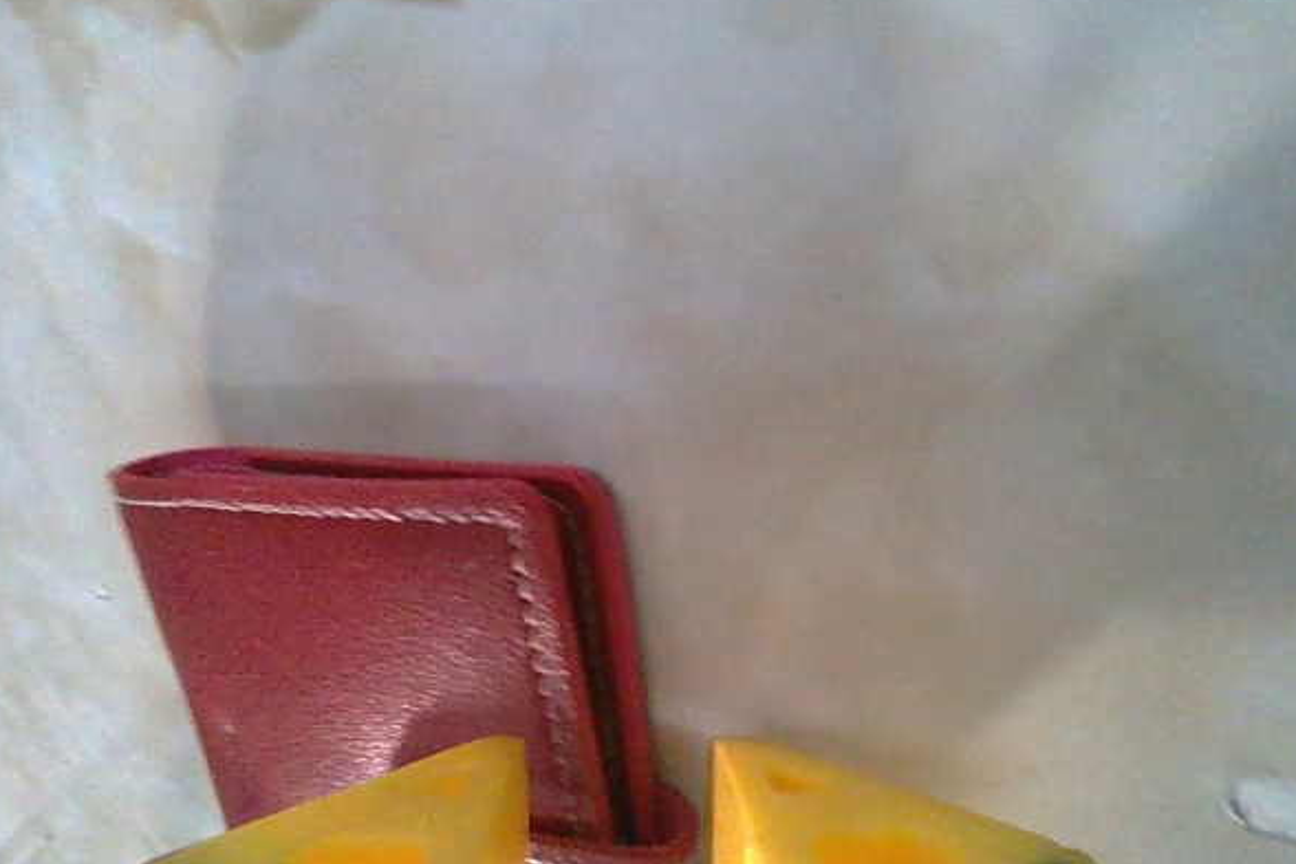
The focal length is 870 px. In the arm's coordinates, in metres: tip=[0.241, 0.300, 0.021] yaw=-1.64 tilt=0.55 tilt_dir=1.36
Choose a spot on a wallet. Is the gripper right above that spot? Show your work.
Wallet: pixel (371, 613)
Spot straight below the gripper: (650, 742)
Error right in the picture ≈ -0.034 m
Error up in the picture ≈ 0.011 m
Picture right, in the arm's axes = (cos(yaw), sin(yaw)) = (cos(-1.64), sin(-1.64)) = (-0.069, -0.998)
Picture up, in the arm's axes = (-sin(yaw), cos(yaw)) = (0.998, -0.069)
Move = error right × picture right + error up × picture up = -0.034 × (-0.069, -0.998) + 0.011 × (0.998, -0.069) = (0.013, 0.033) m
Target = tip + move = (0.241, 0.300) + (0.013, 0.033) = (0.254, 0.333) m
Length of the move = √(0.013² + 0.033²) = 0.035 m
Lined up (within 0.02 m)? 0.035 ≥ 0.02, so no
